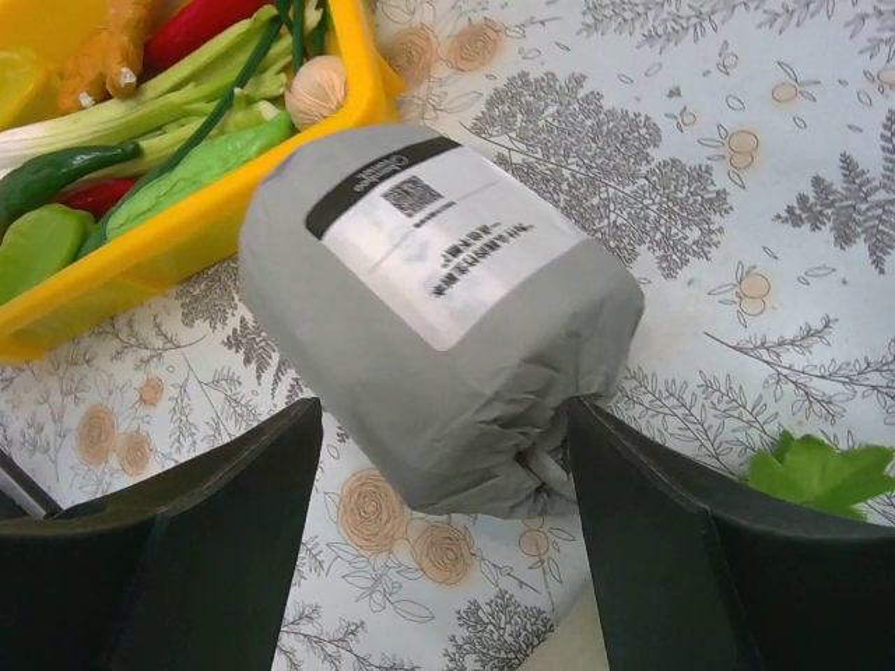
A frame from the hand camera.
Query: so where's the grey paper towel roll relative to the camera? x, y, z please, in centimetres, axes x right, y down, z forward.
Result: [-0.1, -0.9, 14.7]
